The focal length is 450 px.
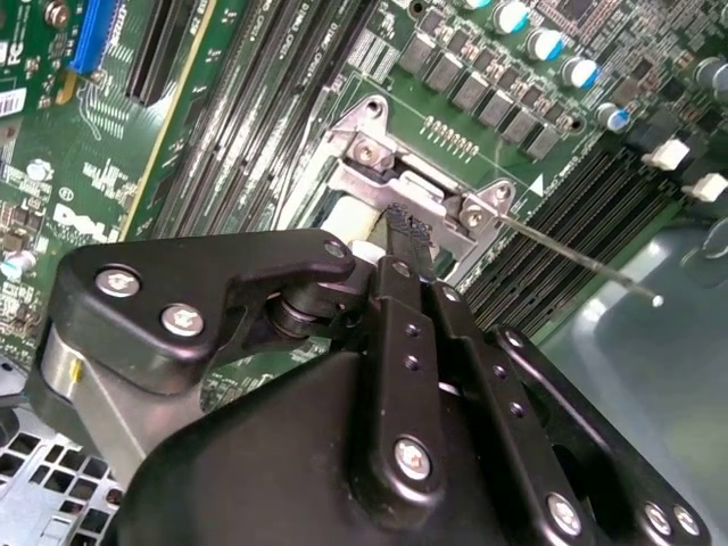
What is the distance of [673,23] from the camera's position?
136 millimetres

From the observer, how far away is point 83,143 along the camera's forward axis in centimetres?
15.9

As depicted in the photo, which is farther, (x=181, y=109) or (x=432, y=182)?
(x=432, y=182)

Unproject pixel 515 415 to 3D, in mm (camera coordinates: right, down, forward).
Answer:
(28, 26, 82)

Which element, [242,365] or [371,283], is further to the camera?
[242,365]

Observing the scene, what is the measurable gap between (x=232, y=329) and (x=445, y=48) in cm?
10.7

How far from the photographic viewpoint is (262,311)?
4.28 inches

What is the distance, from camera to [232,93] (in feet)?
0.482

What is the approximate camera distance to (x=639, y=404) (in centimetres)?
15.2

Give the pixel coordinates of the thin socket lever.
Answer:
[580,262]

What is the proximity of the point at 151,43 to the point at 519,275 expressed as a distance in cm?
15.2

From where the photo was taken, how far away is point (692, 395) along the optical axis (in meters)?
0.139

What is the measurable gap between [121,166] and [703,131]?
0.674ft

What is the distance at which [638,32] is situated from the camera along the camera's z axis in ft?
0.452

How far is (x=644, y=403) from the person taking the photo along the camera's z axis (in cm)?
15.1

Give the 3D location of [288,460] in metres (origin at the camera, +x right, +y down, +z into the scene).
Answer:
(-0.010, 0.026, 0.062)

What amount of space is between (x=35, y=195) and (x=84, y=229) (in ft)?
0.067

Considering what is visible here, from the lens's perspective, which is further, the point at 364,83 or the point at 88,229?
the point at 88,229
